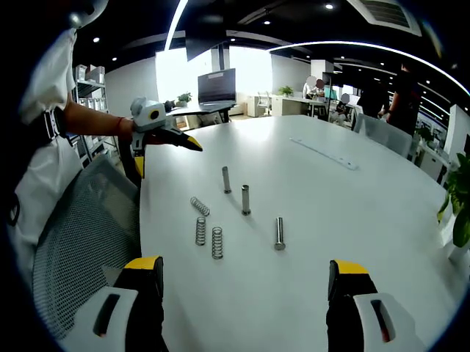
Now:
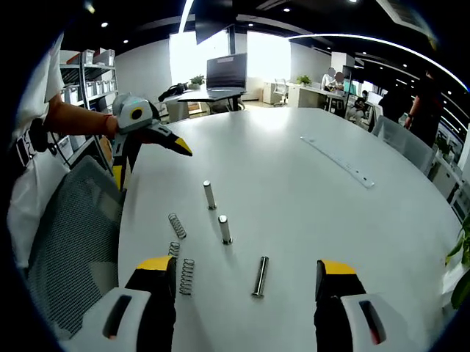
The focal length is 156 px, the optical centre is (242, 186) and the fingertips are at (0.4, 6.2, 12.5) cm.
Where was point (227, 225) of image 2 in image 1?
[247, 194]
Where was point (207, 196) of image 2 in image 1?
[224, 179]
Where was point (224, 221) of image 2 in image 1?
[245, 189]
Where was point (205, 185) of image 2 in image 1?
[224, 168]
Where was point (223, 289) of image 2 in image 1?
[250, 247]
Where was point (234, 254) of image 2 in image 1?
[254, 221]
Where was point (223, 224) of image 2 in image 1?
[244, 192]
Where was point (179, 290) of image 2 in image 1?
[211, 253]
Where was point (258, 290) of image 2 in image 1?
[279, 240]
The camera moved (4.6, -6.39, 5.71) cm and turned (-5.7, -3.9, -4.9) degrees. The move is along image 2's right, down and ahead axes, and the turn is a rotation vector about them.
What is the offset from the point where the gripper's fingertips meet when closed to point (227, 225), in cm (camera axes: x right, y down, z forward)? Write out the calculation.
Match in image 1: (247, 194)
Lens distortion: small
Without the rotation = (247, 194) rotated by (5.7, 3.9, 4.9) degrees = (258, 179)
Shift in y = 179 - 225 = -46 px
Pixels from centre = 179 - 186 = -7 px
Depth = (focal length * move down - pixels from centre * move ahead) / shift = (156 * (-6.39) - (-7) * 5.71) / (-46) = (-996.84 - (-39.97)) / (-46) = -956.87 / (-46) = 20.8 cm
Right of the camera = (x - centre x) * depth / focal length = (227 - 242) * 20.8 / 156 = -2.0 cm
Down from the camera = (y - centre y) * depth / focal length = (225 - 186) * 20.8 / 156 = 5.2 cm
From the fingertips = (right, down, depth) - fingertips = (-2.0, 5.2, 20.8) - (0.4, 6.2, 12.5) = (-2.4, -1.0, 8.3) cm
Would the fingertips close on that exact spot? no
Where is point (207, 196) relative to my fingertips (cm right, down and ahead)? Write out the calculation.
Match in image 1: (224, 179)
Lens distortion: small
Without the rotation = (224, 179) rotated by (5.7, 3.9, 4.9) degrees = (236, 162)
Shift in y = 162 - 196 = -34 px
Pixels from centre = 162 - 186 = -24 px
Depth = (focal length * move down - pixels from centre * move ahead) / shift = (156 * (-6.39) - (-24) * 5.71) / (-34) = (-996.84 - (-137.04)) / (-34) = -859.8 / (-34) = 25.3 cm
Right of the camera = (x - centre x) * depth / focal length = (207 - 242) * 25.3 / 156 = -5.7 cm
Down from the camera = (y - centre y) * depth / focal length = (196 - 186) * 25.3 / 156 = 1.6 cm
From the fingertips = (right, down, depth) - fingertips = (-5.7, 1.6, 25.3) - (0.4, 6.2, 12.5) = (-6.1, -4.6, 12.8) cm
Would the fingertips close on that exact spot? no
